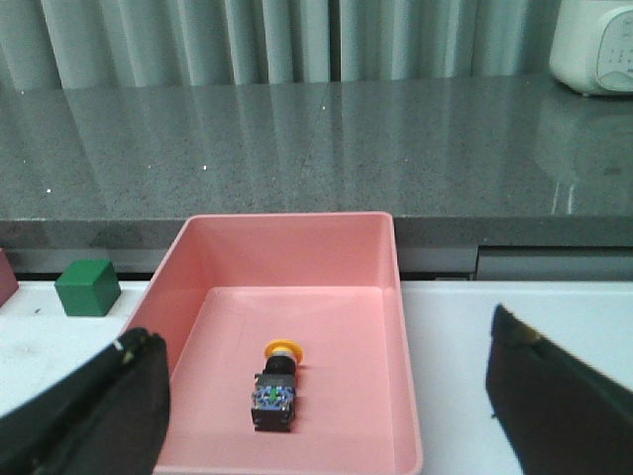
> How far away from the viewer does pixel <339, 86> sit?
105.2 cm
> camera to pixel <36, 19> distance pls
113.0 cm
> Say which is more distant from the camera: pixel <340, 138> or pixel <290, 437>.
pixel <340, 138>
> Pixel <290, 437> and pixel <401, 395>: distance?
11.7 cm
